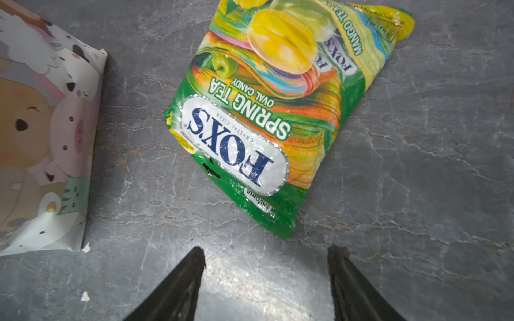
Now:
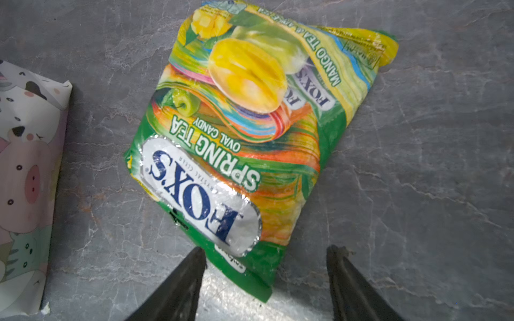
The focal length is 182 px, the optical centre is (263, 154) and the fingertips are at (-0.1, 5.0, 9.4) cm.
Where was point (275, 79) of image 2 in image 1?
[307, 45]
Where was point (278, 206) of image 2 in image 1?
[303, 153]
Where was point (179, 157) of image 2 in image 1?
[216, 113]
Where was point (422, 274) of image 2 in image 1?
[420, 217]
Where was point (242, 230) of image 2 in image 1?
[272, 173]
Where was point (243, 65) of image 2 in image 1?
[279, 32]
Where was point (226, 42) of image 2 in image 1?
[265, 12]
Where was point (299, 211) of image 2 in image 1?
[319, 164]
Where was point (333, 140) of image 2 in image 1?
[352, 103]
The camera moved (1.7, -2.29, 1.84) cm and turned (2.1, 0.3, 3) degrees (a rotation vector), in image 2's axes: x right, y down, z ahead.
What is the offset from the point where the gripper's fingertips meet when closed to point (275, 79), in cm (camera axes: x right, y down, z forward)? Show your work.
In image 1: (307, 45)
Lens distortion: small, but non-square pixels can throw off triangulation
Estimated depth ≈ 9.6 cm
Right of the camera ≈ 0.6 cm
Down from the camera ≈ -3.7 cm
From the fingertips = (right, down, depth) − fingertips = (0.6, -3.7, 9.6) − (-0.1, 5.0, 9.4) = (0.7, -8.7, 0.2) cm
If I closed now, would that point be between the fingertips? no
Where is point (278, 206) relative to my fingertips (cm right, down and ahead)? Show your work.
In image 1: (303, 153)
Lens distortion: small
Without the rotation = (303, 153) rotated by (-2.1, -0.3, -3) degrees = (302, 158)
Shift in y = 158 − 206 = -48 px
Pixels from centre = 158 − 154 = 4 px
Depth = (focal length × move down − pixels from centre × move ahead) ÷ shift = (182 × (-2.29) − 4 × 1.84) ÷ (-48) = (-416.78 − 7.36) ÷ (-48) = -424.14 ÷ (-48) = 8.8 cm
Right of the camera = (x − centre x) × depth ÷ focal length = (278 − 263) × 8.8 ÷ 182 = 0.7 cm
Down from the camera = (y − centre y) × depth ÷ focal length = (206 − 154) × 8.8 ÷ 182 = 2.5 cm
From the fingertips = (right, down, depth) − fingertips = (0.7, 2.5, 8.8) − (-0.1, 5.0, 9.4) = (0.8, -2.5, -0.6) cm
If I closed now, would that point be between the fingertips? no
